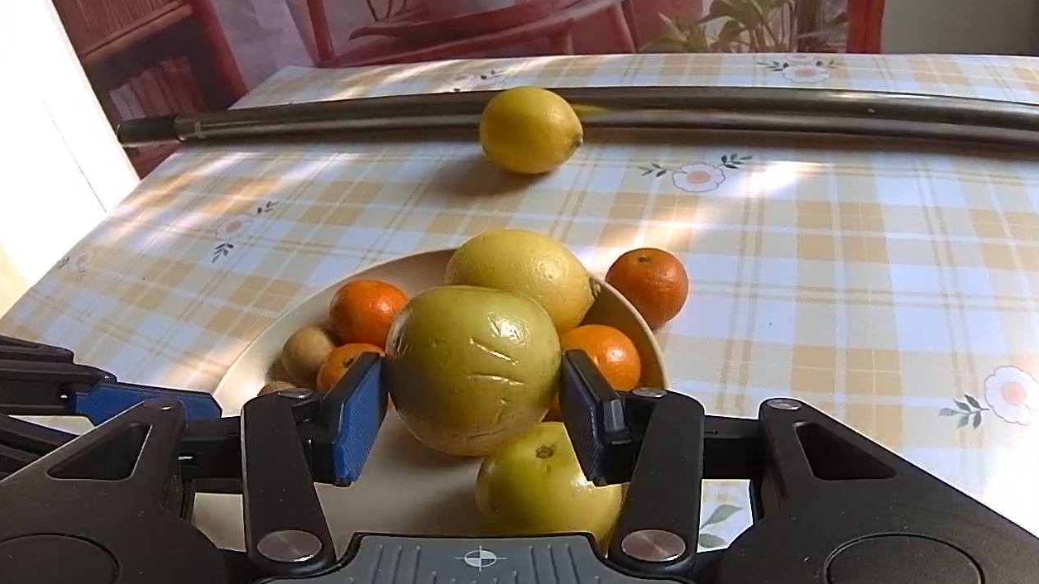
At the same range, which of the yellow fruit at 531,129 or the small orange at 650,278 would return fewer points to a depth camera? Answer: the small orange
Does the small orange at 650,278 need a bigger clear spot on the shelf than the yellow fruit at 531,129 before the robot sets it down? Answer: no
